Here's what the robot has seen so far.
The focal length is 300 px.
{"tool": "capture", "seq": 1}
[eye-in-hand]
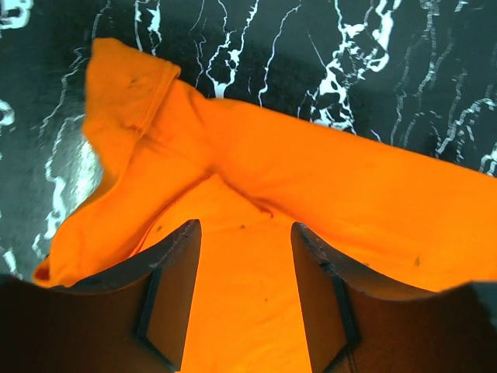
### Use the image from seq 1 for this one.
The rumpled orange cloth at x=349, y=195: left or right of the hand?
right

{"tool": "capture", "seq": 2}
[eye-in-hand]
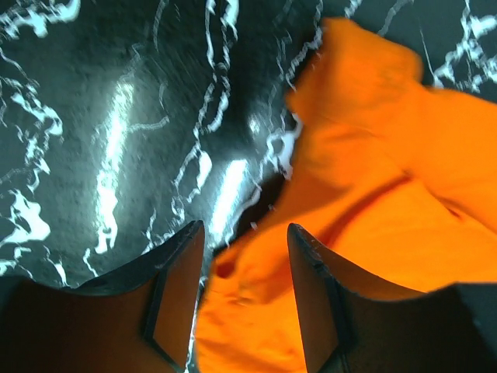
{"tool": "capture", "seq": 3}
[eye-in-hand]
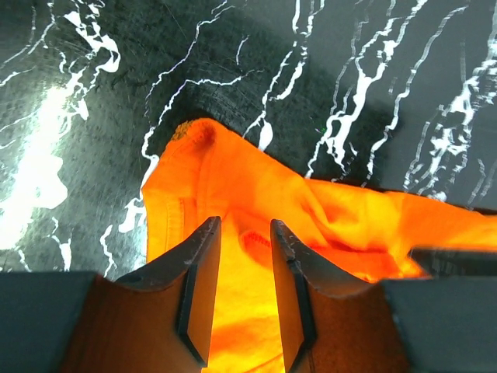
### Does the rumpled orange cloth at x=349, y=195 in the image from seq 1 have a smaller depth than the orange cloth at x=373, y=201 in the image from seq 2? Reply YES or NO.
NO

